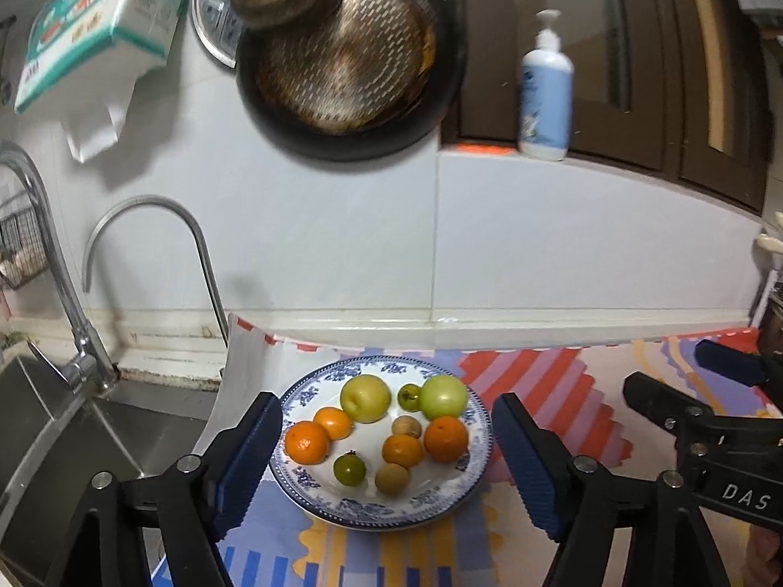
1. Write the position of the bottle relative to the camera as x, y, z, in inches, using the axes x right, y up, z backward.
(6.8, 9.7, -10.5)
